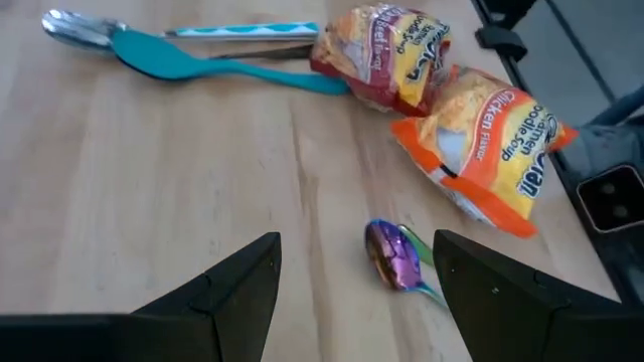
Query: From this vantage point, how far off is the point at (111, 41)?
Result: Around 226 mm.
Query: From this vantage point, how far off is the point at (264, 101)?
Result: Around 252 mm.
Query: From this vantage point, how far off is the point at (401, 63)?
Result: Around 230 mm.
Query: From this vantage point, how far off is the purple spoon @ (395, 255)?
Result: Around 201 mm.
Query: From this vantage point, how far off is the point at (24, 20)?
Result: Around 237 mm.
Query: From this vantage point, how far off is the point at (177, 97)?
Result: Around 236 mm.
